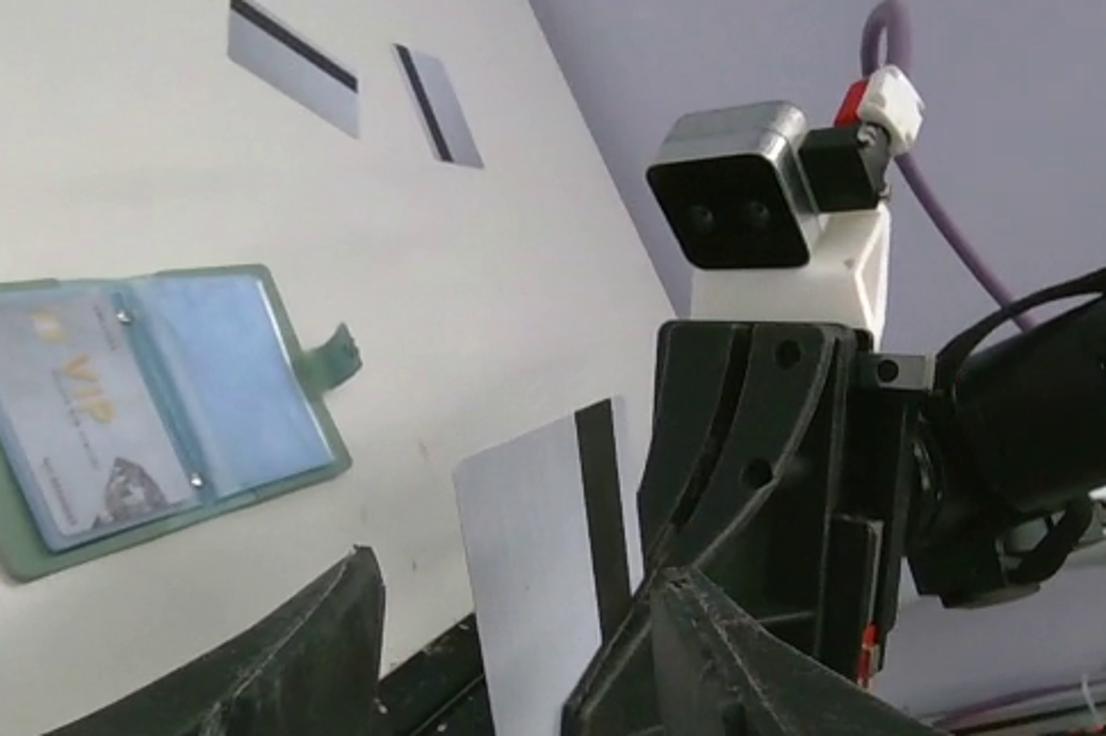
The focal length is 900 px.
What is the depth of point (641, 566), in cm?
21.6
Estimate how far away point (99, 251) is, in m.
0.357
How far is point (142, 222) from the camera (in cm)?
37.8
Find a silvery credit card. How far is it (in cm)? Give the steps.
Location: (49, 361)
Endpoints: (23, 291), (122, 527)
Size in pixels = √((122 - 23)² + (527 - 291)²) = 256 px
Physical size ≈ 9.2 cm
Distance from the camera = focal length × physical size / size in pixels = 900 × 9.2 / 256 = 32.3 cm
